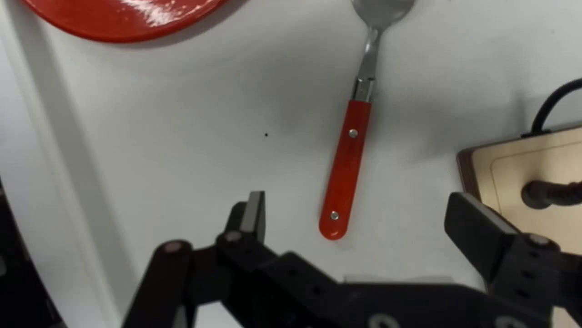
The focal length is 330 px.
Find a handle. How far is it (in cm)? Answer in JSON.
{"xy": [334, 219], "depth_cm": 21.2}
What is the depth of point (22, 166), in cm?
26.5
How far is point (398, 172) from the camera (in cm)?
20.8
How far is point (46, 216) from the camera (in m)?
0.26
